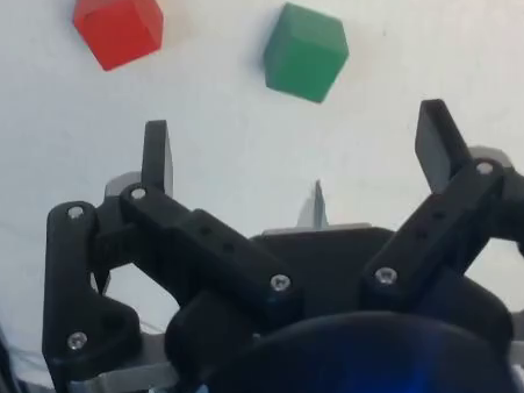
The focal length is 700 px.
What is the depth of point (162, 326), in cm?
88.5
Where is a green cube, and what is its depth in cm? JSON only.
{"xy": [306, 52], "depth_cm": 53.5}
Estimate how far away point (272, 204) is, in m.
0.727
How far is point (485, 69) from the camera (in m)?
0.604
